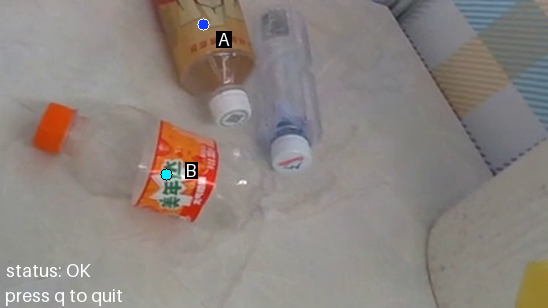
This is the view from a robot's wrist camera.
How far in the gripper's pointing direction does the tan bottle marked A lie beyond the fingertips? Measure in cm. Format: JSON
{"estimate_cm": 34.9}
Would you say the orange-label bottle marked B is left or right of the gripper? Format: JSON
{"estimate": "left"}
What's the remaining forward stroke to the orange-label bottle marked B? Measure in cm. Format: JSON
{"estimate_cm": 20.6}
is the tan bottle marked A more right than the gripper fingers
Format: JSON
{"estimate": false}
